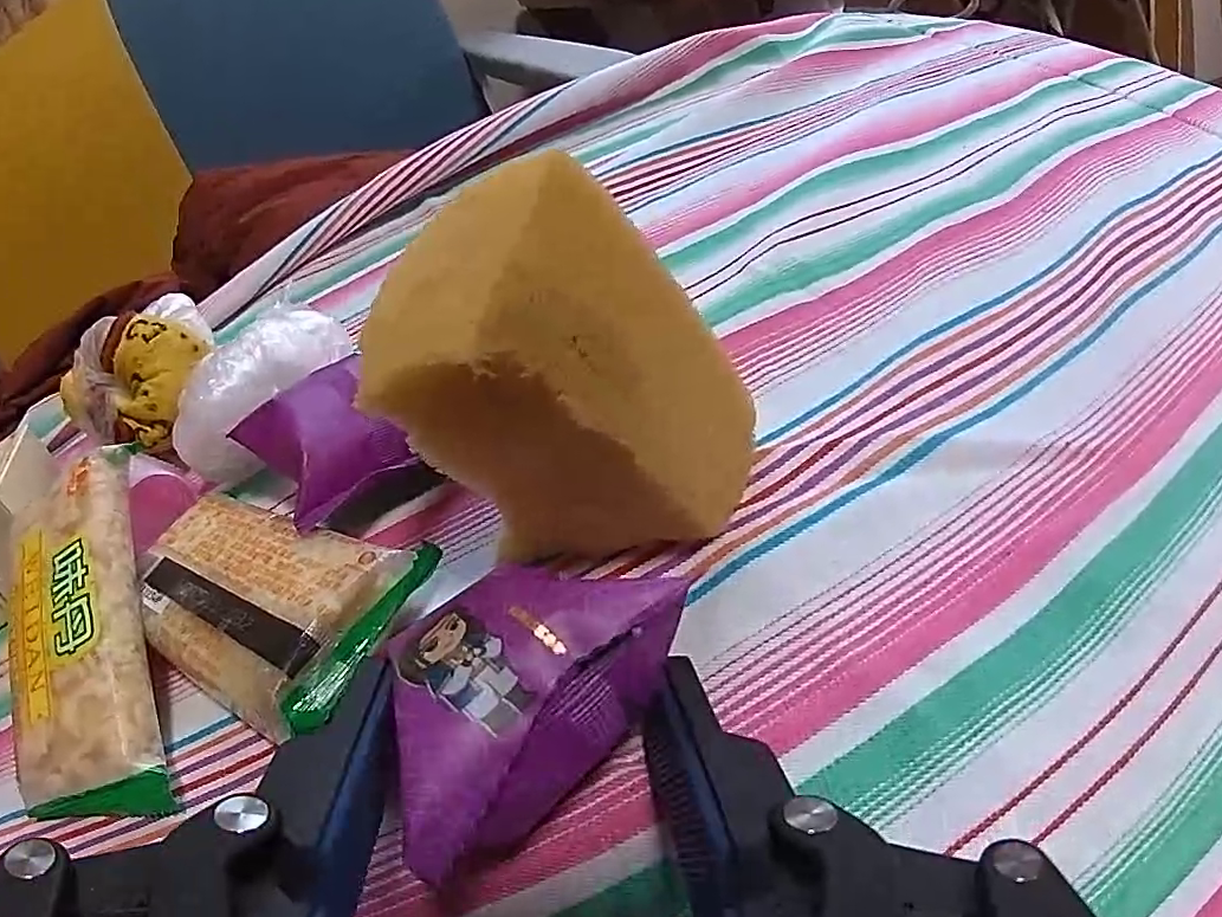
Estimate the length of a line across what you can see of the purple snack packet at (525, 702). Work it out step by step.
True span ≈ 3.7 cm
Opposite edges: (433, 610), (592, 769)
Span in pixels = √((592 − 433)² + (769 − 610)²) = 225 px
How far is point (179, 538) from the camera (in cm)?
19.9
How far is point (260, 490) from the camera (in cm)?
23.6
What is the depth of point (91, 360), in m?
0.246
